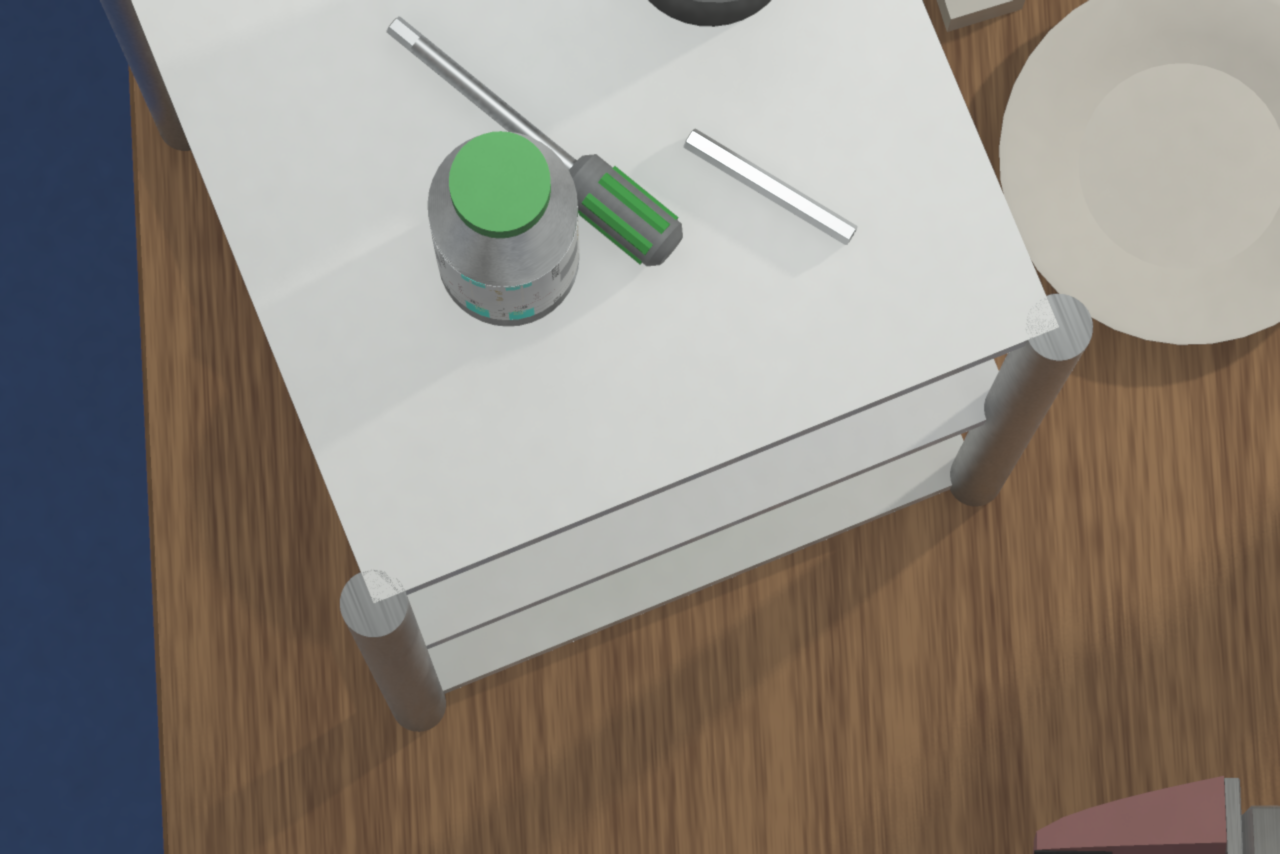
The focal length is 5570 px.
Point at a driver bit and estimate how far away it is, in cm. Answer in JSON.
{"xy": [770, 186], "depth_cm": 177.6}
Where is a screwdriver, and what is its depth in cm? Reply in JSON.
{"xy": [589, 173], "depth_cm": 176.4}
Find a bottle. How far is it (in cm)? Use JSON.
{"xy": [505, 228], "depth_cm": 163.8}
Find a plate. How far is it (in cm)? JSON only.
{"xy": [1153, 165], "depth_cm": 220.0}
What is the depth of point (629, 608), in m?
2.165
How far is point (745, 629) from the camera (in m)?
2.180
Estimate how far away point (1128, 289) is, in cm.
218.6
